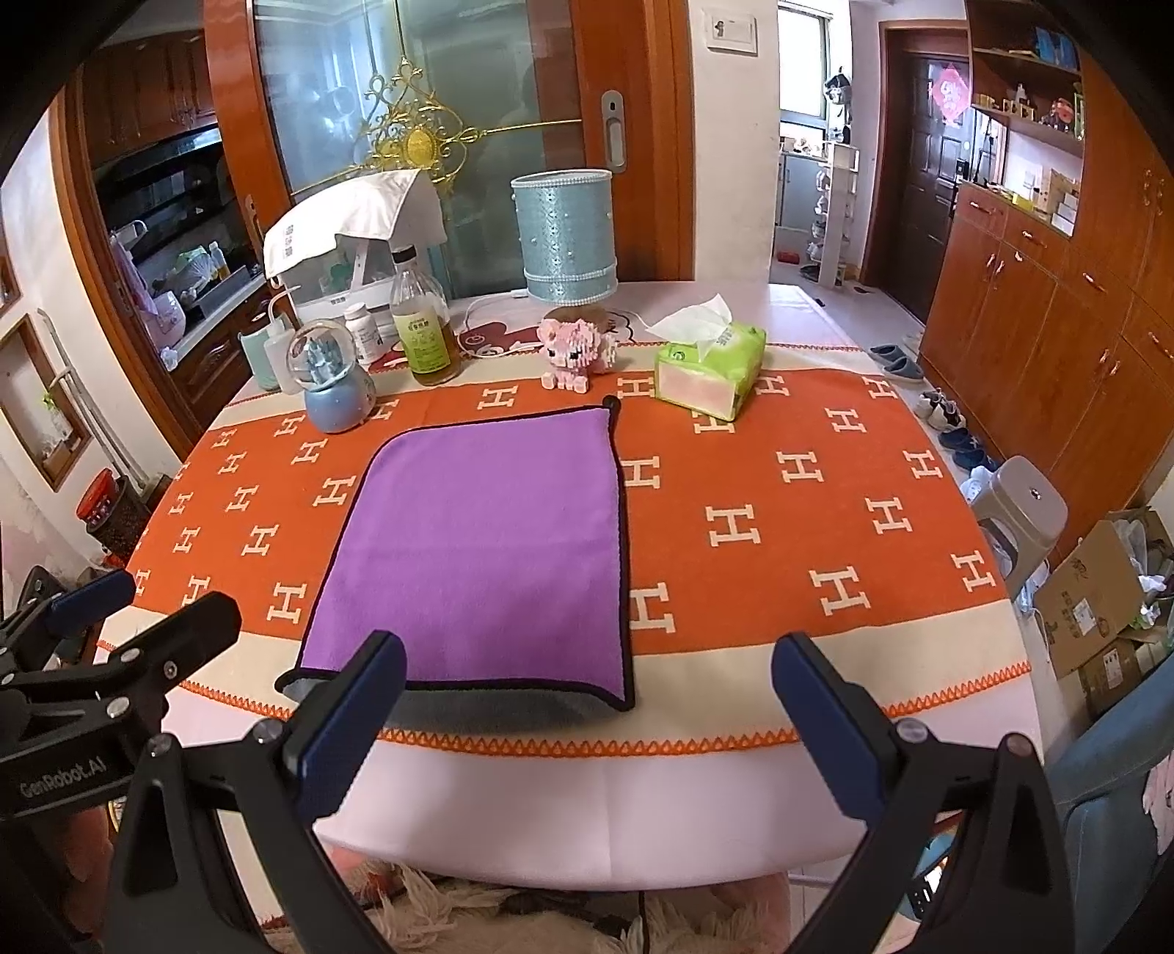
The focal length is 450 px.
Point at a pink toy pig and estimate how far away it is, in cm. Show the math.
Pixel: (580, 349)
Edge pixels: (546, 354), (615, 359)
Apparent size = √((615 - 546)² + (359 - 354)²) = 69 px
Real size ≈ 8.5 cm
Distance = focal length × real size / apparent size = 450 × 8.5 / 69 = 55.4 cm
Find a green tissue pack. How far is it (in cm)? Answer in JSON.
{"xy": [711, 379], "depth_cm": 45.7}
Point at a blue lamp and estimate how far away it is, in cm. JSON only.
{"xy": [564, 210], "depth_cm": 47.6}
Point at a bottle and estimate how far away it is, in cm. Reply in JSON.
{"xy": [417, 299], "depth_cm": 49.3}
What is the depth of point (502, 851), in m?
0.230
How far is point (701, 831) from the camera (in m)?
0.232
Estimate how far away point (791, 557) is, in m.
0.364
